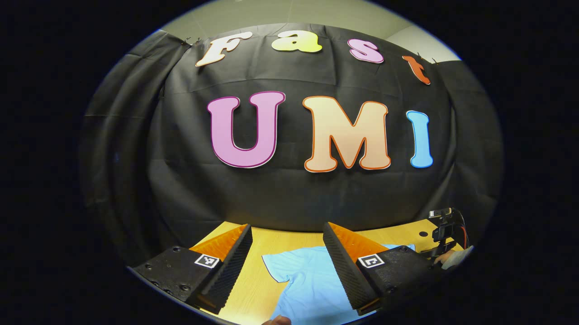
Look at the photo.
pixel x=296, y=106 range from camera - 18 inches
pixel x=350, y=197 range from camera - 19 inches
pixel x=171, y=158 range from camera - 20 inches
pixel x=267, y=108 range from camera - 18 inches
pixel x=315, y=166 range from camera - 19 inches
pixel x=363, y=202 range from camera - 19 inches
